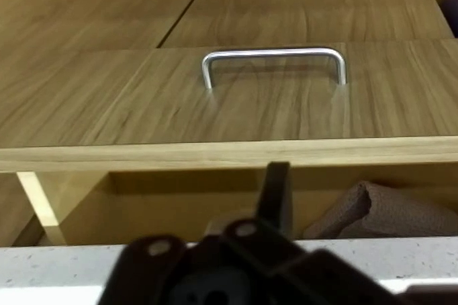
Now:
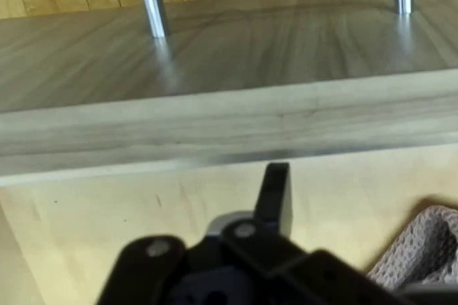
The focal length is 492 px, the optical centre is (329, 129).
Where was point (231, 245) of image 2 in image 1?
on the gripper
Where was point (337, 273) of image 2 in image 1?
on the gripper
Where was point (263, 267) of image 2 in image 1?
on the gripper
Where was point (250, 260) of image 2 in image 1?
on the gripper
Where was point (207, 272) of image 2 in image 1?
on the gripper
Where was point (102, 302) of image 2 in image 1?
on the gripper
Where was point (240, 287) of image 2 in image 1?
on the gripper
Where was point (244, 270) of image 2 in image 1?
on the gripper
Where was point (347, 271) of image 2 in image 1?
on the gripper
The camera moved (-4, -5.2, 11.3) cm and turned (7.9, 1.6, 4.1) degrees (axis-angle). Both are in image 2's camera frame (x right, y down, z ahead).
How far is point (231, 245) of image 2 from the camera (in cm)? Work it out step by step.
Match in image 1: it moves with the camera, so can't triangulate
Depth ≈ 11.0 cm
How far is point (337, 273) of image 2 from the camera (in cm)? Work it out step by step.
Match in image 1: it moves with the camera, so can't triangulate
Depth ≈ 9.4 cm
